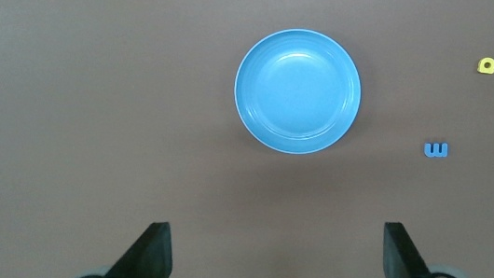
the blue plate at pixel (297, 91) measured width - 19.8cm
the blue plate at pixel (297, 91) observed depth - 58.5cm
